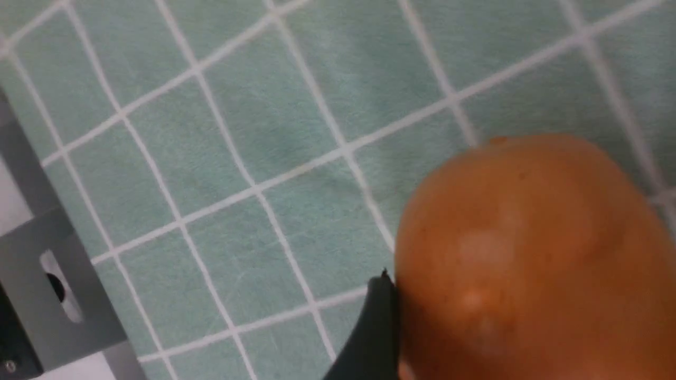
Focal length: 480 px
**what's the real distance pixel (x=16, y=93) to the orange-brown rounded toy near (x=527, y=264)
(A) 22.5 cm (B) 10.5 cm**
(A)

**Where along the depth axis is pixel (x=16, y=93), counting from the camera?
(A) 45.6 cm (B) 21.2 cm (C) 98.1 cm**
(B)

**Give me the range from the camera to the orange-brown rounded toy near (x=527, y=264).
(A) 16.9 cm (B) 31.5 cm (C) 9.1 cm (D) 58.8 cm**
(C)

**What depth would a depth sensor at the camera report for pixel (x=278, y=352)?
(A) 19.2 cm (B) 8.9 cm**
(A)

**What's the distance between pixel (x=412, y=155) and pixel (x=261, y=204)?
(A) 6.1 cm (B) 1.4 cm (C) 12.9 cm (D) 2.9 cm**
(A)

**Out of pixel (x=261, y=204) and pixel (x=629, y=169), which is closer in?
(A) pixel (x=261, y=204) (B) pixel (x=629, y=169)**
(B)

